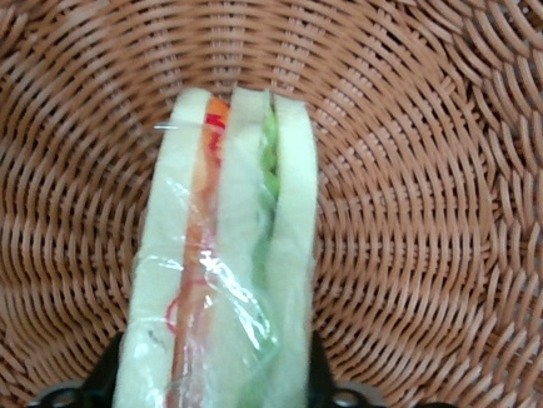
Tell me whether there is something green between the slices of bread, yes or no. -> Yes, there is a green filling between two of the slices.
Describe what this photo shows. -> A wrapped sandwich on white bread, with an orange-red filling and a green filling, is seen from above against a brown woven basket. Dark gripper parts are visible at the bottom edge of the photo, on either side of the sandwich.
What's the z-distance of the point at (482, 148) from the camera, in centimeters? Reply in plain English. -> The point at (482, 148) appears at a camera distance of 19.9 centimetres.
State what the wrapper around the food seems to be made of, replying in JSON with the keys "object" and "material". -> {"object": "wrapper", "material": "clear plastic"}
